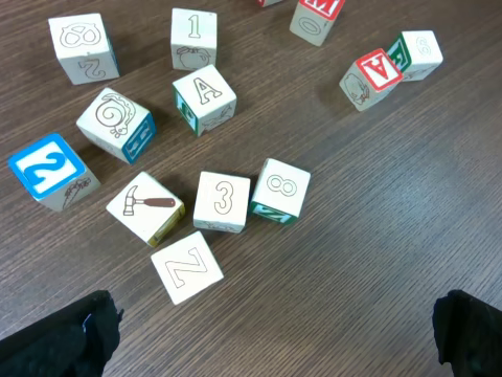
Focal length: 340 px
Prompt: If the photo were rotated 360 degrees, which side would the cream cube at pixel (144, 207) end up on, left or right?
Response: left

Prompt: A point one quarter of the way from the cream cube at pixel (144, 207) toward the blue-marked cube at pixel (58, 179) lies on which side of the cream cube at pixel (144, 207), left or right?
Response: left

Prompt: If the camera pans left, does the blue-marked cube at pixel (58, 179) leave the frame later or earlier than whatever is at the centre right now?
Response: later

